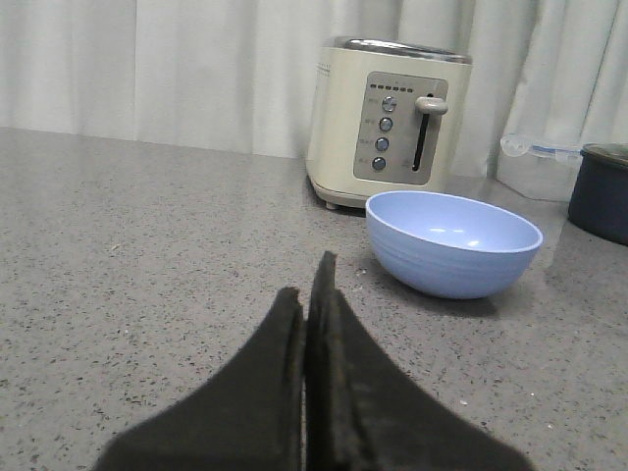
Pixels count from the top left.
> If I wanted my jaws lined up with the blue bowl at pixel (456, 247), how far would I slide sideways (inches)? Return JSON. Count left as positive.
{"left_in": -3.8}
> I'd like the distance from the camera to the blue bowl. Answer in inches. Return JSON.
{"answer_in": 12.5}
